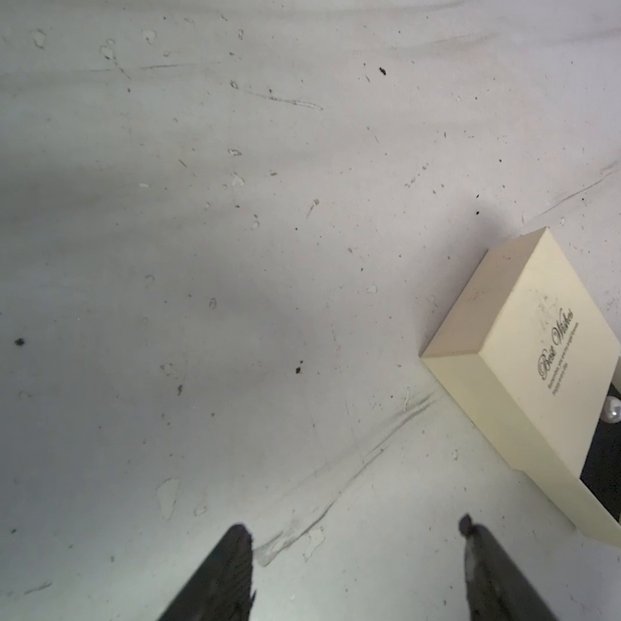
**Based on this wrist cam shot, is the box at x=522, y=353 left of where the TCP is now?**
No.

**Along the approach direction, how far must the gripper still advance to reach the box?**
Approximately 0.085 m.

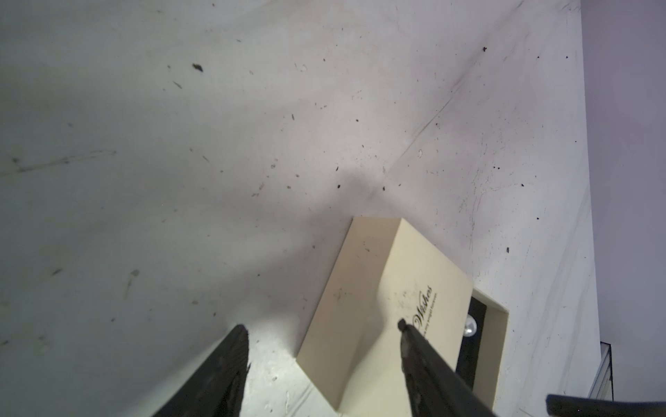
**Based on this wrist cam shot, is the box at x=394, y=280 left of where the TCP is now?**
No.

**Along the approach direction, how far must the gripper still advance to reach the box?**
Approximately 0.019 m.

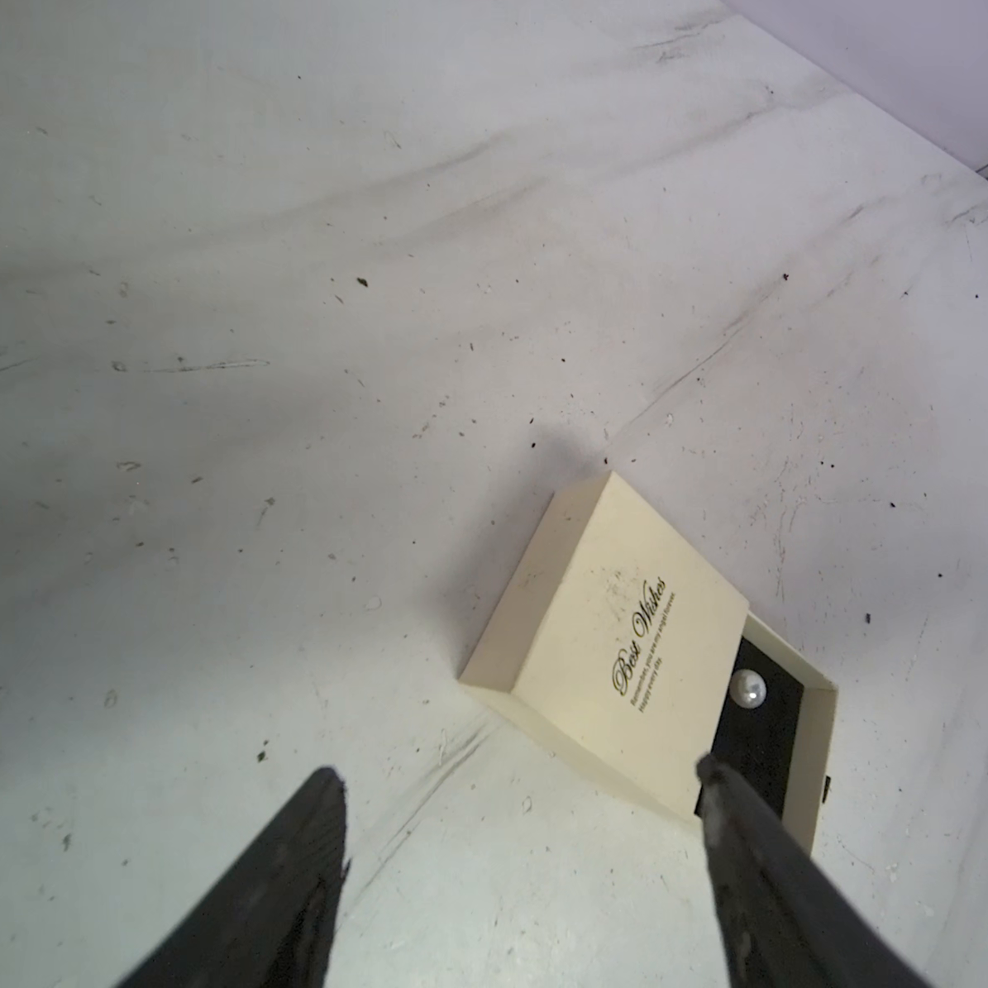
**Based on this wrist cam shot, is the box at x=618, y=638 left of where the TCP is now?**
No.

**Along the approach direction, how far must the gripper still advance to reach the box?**
Approximately 0.077 m.

